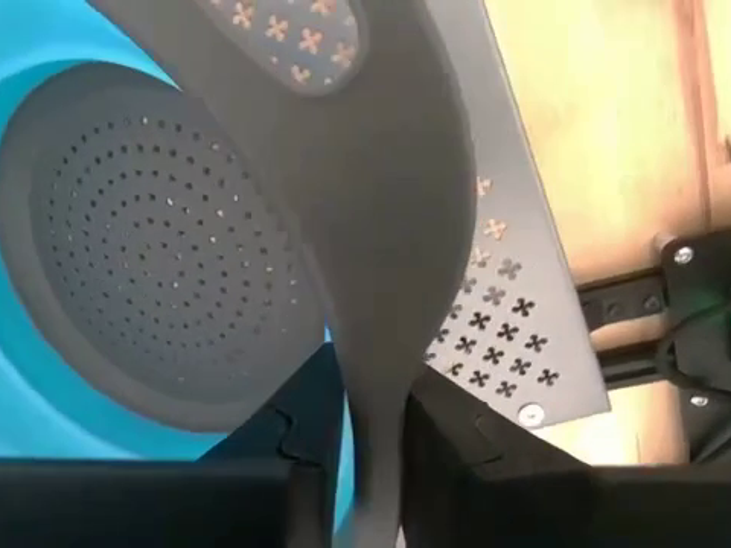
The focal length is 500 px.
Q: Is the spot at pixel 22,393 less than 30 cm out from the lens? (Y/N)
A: Y
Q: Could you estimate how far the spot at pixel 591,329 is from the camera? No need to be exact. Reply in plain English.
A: Seen from the camera, the spot at pixel 591,329 lies at a depth of 33 cm.
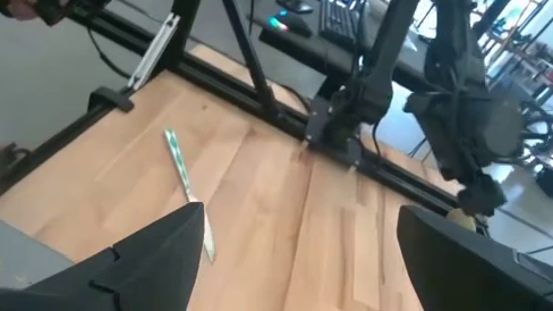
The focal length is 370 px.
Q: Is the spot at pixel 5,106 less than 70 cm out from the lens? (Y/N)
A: N
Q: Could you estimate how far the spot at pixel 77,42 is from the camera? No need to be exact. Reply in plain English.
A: Seen from the camera, the spot at pixel 77,42 lies at a depth of 215 cm.
